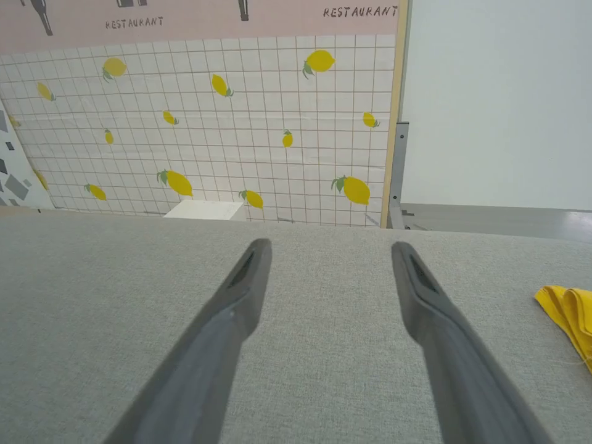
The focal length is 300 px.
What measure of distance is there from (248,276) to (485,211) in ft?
3.826

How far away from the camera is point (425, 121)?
0.936 meters

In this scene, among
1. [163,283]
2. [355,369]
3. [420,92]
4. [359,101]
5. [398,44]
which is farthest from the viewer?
[420,92]

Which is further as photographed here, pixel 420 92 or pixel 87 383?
pixel 420 92

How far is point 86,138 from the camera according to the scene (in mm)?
1052

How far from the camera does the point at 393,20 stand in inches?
27.56

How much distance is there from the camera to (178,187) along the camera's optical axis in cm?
107.1

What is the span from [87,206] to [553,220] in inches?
67.27

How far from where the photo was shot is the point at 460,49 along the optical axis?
32.27 inches

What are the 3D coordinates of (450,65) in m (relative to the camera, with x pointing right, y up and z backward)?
(0.449, 0.455, -0.845)

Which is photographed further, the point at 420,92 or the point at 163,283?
the point at 420,92

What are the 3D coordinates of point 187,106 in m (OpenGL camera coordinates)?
(-0.316, 0.339, -0.917)

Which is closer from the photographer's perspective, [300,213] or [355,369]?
[355,369]

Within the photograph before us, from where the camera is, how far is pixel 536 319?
0.269 m

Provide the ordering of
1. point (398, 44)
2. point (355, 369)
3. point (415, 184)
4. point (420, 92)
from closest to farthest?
point (355, 369), point (398, 44), point (420, 92), point (415, 184)

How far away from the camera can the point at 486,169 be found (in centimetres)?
96.4

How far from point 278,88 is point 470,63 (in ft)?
1.821

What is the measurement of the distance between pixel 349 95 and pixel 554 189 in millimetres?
768

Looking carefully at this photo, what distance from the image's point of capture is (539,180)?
3.085ft

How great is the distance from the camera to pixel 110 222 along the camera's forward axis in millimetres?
506

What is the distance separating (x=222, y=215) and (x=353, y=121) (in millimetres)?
486

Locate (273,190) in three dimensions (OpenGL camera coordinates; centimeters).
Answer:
(-7.0, 10.0, -99.2)

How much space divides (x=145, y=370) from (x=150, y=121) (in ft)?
2.928
